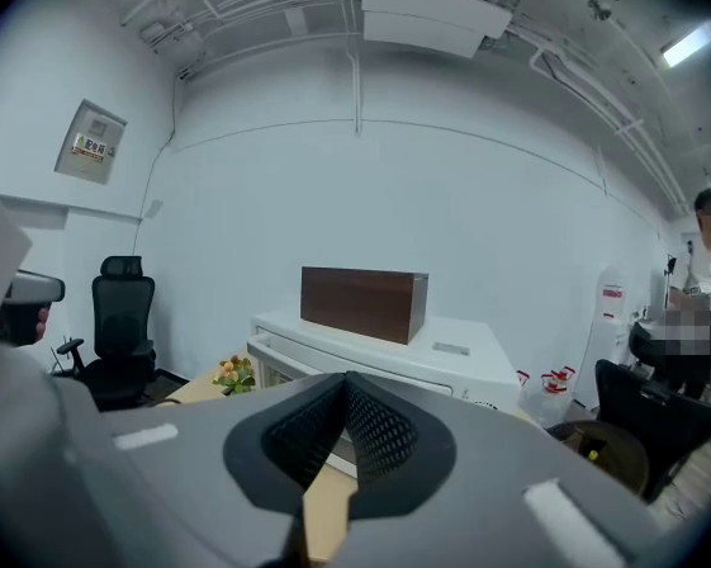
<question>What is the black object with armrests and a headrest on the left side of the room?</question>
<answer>An office chair</answer>
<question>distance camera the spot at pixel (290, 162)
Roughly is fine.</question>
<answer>Around 111 centimetres.</answer>
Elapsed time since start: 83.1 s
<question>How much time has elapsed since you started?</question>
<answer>83.1 seconds have elapsed since I started.</answer>
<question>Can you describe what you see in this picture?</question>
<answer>I see my gripper in front of a white appliance with a brown box on top, in a white-walled room with black chairs, some flowers and exposed pipes on the ceiling.</answer>
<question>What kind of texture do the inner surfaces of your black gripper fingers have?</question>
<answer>A bumpy, grid-like texture</answer>
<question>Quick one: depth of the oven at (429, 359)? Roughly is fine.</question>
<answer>Around 21 centimetres.</answer>
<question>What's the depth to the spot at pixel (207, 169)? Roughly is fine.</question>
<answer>Around 114 centimetres.</answer>
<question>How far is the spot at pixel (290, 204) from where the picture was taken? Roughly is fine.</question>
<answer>Around 113 centimetres.</answer>
